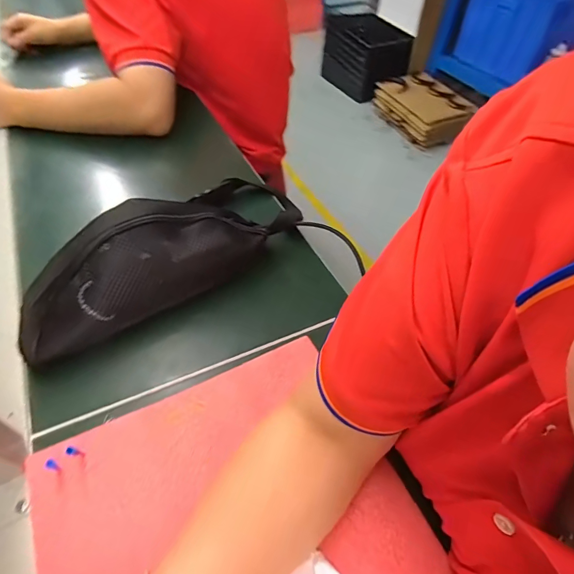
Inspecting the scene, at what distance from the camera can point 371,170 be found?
210.2 centimetres

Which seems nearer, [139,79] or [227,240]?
[227,240]

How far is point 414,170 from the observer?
2043 mm

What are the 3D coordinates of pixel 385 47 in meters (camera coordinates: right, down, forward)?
(0.541, -1.325, 2.178)

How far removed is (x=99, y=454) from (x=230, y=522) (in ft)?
0.469

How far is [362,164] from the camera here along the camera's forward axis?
82.45 inches

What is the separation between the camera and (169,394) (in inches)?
14.36

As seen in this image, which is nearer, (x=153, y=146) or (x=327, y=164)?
(x=153, y=146)

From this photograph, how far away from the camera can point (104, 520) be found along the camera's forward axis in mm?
294

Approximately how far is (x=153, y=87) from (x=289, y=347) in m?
0.473

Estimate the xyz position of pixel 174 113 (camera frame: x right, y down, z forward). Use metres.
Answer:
(-0.180, -0.277, 0.618)

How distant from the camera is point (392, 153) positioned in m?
2.072

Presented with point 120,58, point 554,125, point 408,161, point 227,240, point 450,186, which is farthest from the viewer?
point 408,161

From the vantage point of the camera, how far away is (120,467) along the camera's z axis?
1.041 feet

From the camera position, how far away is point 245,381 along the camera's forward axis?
365mm

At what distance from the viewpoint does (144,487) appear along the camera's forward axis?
308mm

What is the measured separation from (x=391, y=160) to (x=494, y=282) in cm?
206.3

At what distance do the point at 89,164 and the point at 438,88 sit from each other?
2.267 meters

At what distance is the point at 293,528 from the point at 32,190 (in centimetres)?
59.3

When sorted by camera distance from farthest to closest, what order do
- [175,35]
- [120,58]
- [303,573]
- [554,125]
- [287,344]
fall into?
1. [175,35]
2. [120,58]
3. [287,344]
4. [303,573]
5. [554,125]

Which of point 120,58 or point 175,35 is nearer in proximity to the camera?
point 120,58

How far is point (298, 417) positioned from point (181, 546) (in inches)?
4.30

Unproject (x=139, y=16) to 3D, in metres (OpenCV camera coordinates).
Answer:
(-0.230, -0.421, 0.606)
